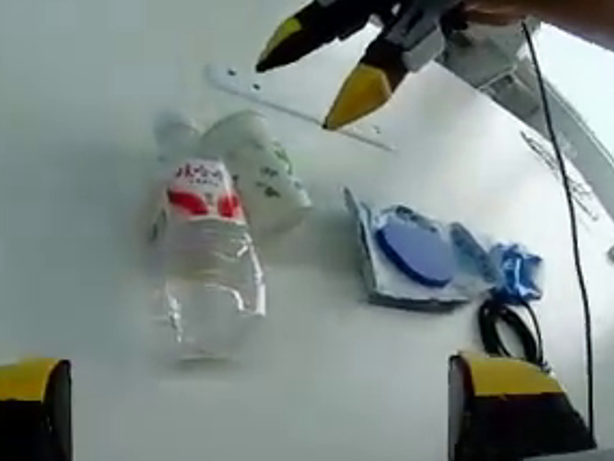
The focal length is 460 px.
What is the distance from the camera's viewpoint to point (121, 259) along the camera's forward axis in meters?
0.260

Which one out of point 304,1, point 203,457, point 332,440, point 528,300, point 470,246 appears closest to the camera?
point 203,457

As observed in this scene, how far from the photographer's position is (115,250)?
0.260 metres

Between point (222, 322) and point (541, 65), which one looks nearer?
point (222, 322)

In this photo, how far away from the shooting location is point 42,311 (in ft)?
0.679

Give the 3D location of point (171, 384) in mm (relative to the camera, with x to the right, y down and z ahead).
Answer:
(-71, 86, 230)

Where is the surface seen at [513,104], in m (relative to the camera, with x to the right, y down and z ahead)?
(1.216, -0.684, 2.367)

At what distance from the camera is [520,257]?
57.6cm

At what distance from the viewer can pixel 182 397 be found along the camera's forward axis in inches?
9.04

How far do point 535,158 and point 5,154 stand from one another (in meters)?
1.407

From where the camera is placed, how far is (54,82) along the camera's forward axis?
0.309 meters

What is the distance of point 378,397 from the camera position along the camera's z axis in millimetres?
314

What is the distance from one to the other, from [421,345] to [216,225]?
22.5cm

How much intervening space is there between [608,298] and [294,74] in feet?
2.837

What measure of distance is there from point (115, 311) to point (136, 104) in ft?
0.649

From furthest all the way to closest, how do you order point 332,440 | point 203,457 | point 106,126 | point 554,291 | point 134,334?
point 554,291, point 106,126, point 332,440, point 134,334, point 203,457

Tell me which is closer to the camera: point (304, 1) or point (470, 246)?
point (470, 246)

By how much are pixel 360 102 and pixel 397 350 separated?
0.199m

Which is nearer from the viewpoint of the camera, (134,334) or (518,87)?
(134,334)

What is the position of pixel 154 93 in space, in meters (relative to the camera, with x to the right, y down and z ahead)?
(-0.137, -0.122, 0.378)

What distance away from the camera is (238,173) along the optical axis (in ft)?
0.997

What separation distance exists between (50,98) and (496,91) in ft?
7.895

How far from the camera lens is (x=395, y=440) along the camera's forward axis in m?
0.296
